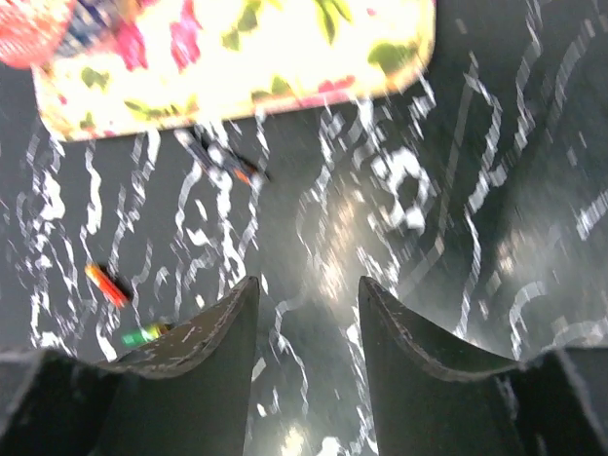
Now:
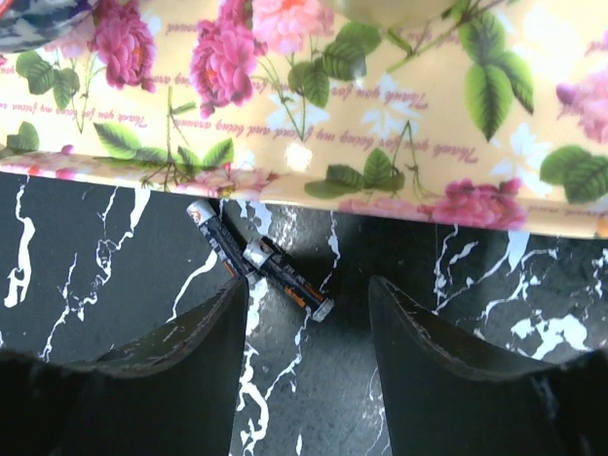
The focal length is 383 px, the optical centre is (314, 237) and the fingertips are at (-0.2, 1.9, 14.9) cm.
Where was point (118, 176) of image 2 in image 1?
[137, 125]
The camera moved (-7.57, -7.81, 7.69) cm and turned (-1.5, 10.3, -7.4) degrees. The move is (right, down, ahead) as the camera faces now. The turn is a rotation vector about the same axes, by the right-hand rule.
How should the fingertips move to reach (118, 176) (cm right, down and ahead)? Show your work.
In image 1: (137, 125)
Lens distortion: small
Without the rotation = (137, 125) rotated by (1.5, -10.3, 7.4) degrees = (62, 72)
Shift in y = 72 - 176 = -104 px
Pixels from centre = 72 - 237 = -165 px
Depth = (focal length × move down - pixels from centre × move ahead) / shift = (383 × (-7.81) - (-165) × 7.69) / (-104) = (-2991.23 - (-1268.85)) / (-104) = -1722.38 / (-104) = 16.6 cm
Right of the camera = (x - centre x) × depth / focal length = (118 - 314) × 16.6 / 383 = -8.5 cm
Down from the camera = (y - centre y) × depth / focal length = (176 - 237) × 16.6 / 383 = -2.6 cm
From the fingertips = (right, down, depth) - fingertips = (-8.5, -2.6, 16.6) - (-0.2, 1.9, 14.9) = (-8.3, -4.5, 1.7) cm
Between the fingers? no
